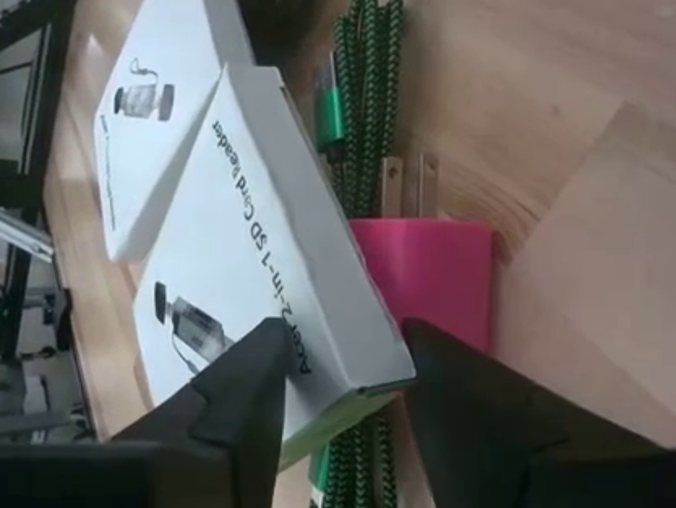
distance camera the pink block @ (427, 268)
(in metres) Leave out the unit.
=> 0.120
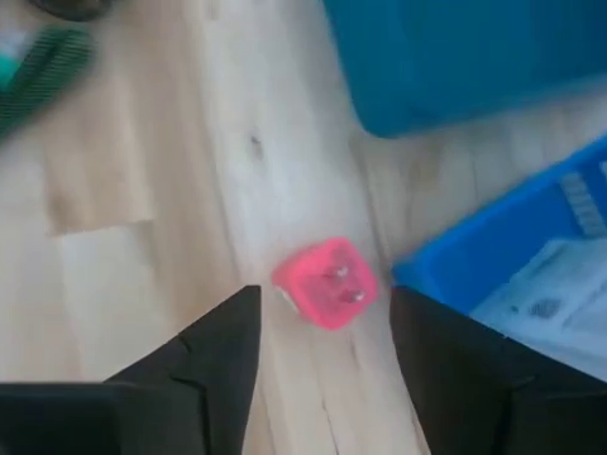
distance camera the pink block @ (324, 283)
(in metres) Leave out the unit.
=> 0.178
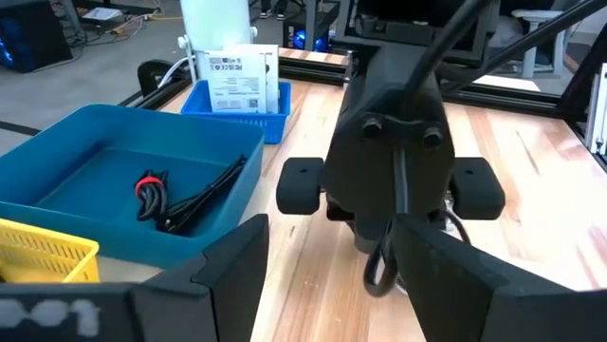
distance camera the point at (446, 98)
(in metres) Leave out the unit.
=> 0.614
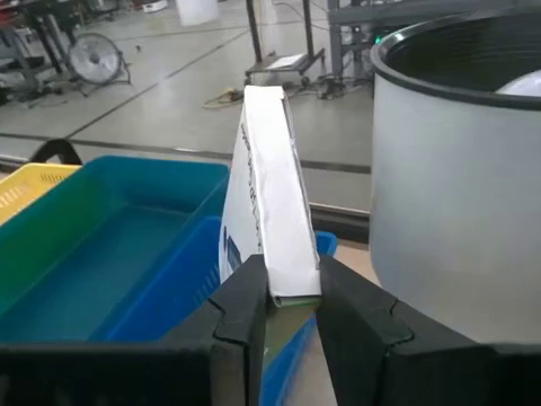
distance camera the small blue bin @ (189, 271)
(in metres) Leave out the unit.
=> 0.285
